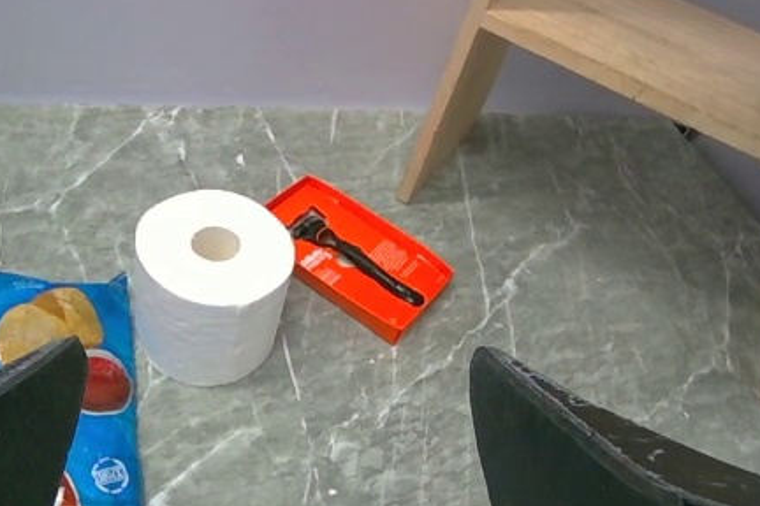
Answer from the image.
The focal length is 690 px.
If the gripper moved a little to the right in this view, would it get closer to the white paper towel roll? Answer in JSON. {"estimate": "no"}
After a vertical cut through the gripper's center, which piece, left or right, should I keep to get rid of the white paper towel roll? Answer in JSON. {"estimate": "right"}
